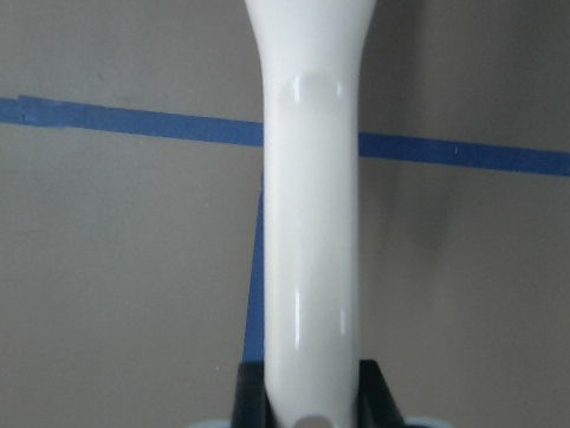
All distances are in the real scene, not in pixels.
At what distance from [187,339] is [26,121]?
11.6cm

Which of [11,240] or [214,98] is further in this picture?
[11,240]

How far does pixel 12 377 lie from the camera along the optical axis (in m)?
0.26

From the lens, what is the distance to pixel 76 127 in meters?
0.21

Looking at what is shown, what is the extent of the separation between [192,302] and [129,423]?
7.6 centimetres

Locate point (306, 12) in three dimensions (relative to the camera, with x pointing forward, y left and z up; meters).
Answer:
(0.134, -0.005, 0.050)

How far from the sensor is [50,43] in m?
0.20

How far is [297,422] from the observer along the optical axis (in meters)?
0.14

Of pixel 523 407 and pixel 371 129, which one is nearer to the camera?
pixel 371 129

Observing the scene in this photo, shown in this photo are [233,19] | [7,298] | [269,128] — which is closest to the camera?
[269,128]

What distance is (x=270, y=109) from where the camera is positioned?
140 millimetres

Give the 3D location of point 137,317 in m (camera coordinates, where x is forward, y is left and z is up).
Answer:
(0.245, 0.066, -0.046)

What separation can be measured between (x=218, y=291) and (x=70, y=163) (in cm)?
8.2

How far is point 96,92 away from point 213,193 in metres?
0.06

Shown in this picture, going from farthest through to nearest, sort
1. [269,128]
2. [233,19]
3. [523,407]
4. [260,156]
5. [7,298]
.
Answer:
[523,407] > [7,298] > [260,156] > [233,19] > [269,128]

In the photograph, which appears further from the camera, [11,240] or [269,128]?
[11,240]

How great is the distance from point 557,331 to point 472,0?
0.496ft

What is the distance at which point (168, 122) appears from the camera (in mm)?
212

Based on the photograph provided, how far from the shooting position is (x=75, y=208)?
225mm

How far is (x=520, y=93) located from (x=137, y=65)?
147mm

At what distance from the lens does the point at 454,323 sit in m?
0.25

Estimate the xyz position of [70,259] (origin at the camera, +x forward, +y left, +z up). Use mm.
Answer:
(234, 92, -20)

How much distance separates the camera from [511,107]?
8.37 inches
